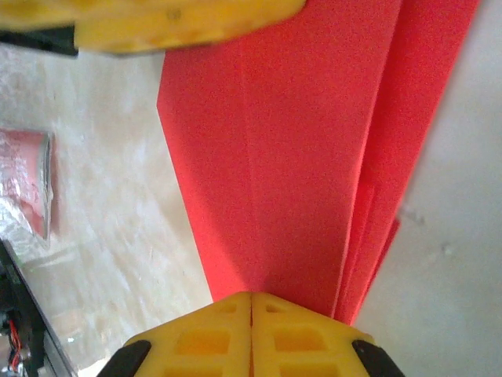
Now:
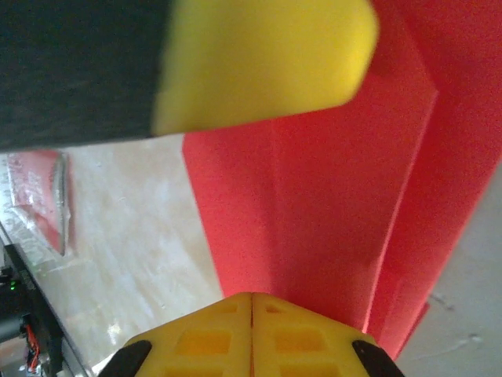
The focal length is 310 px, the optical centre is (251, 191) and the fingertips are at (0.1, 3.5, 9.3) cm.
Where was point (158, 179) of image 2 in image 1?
[136, 142]
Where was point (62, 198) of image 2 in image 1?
[46, 179]
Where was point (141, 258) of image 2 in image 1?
[119, 229]
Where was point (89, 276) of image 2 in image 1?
[71, 260]
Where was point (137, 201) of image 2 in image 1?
[116, 169]
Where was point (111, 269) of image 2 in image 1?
[91, 246]
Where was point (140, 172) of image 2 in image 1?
[119, 138]
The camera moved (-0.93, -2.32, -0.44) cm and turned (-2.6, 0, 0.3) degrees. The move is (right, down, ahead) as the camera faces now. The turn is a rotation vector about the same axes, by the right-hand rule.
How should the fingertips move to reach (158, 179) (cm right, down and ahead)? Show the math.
Match in image 1: (136, 142)
Lens distortion: small
Corrected for the turn = (136, 142) rotated by (2.6, 0, -0.3) degrees = (135, 128)
Disparity in y = 128 - 179 = -51 px
Pixels from centre = 128 - 191 = -63 px
Depth = (focal length * move down - pixels from centre * move ahead) / disparity = (310 * (-2.32) - (-63) * (-0.44)) / (-51) = (-719.2 - 27.72) / (-51) = -746.92 / (-51) = 14.6 cm
Right of the camera = (x - centre x) * depth / focal length = (158 - 251) * 14.6 / 310 = -4.4 cm
Down from the camera = (y - centre y) * depth / focal length = (179 - 191) * 14.6 / 310 = -0.6 cm
From the fingertips = (right, down, depth) - fingertips = (-4.4, -0.6, 14.6) - (0.1, 3.5, 9.3) = (-4.5, -4.1, 5.3) cm
Is that point where the fingertips would close? no
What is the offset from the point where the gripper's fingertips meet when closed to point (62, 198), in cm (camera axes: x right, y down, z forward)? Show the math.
Match in image 1: (46, 179)
Lens distortion: small
Corrected for the turn = (46, 179) rotated by (2.6, 0, -0.3) degrees = (45, 166)
Disparity in y = 166 - 198 = -32 px
Pixels from centre = 166 - 191 = -25 px
Depth = (focal length * move down - pixels from centre * move ahead) / disparity = (310 * (-2.32) - (-25) * (-0.44)) / (-32) = (-719.2 - 11) / (-32) = -730.2 / (-32) = 22.8 cm
Right of the camera ~ -14.1 cm
Down from the camera ~ 0.5 cm
From the fingertips = (right, down, depth) - fingertips = (-14.1, 0.5, 22.8) - (0.1, 3.5, 9.3) = (-14.2, -3.0, 13.5) cm
Is that point where the fingertips would close? no
